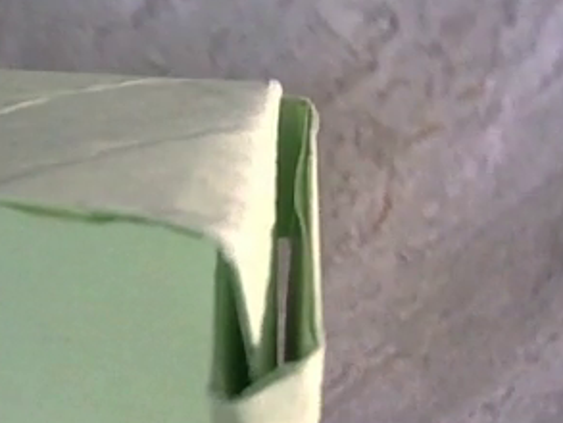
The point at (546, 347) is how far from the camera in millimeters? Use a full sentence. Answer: From the viewpoint of this photo, the point at (546, 347) is 110 millimetres away.
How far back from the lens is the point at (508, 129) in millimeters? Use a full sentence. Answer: The camera sees the point at (508, 129) at a depth of 88 millimetres.
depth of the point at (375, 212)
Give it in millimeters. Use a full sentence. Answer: Relative to the camera, the point at (375, 212) sits at a depth of 96 millimetres.
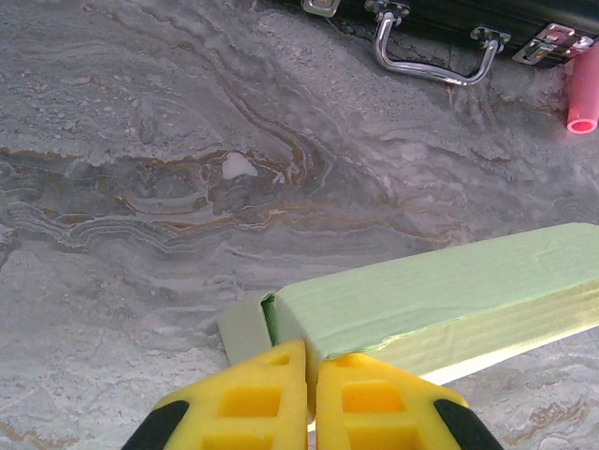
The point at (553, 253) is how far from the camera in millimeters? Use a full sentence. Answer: From the viewpoint of this photo, the point at (553, 253) is 135 millimetres away.
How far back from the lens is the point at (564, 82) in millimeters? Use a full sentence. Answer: The camera sees the point at (564, 82) at a depth of 356 millimetres.
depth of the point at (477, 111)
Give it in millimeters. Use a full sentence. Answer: Relative to the camera, the point at (477, 111) sits at a depth of 309 millimetres.
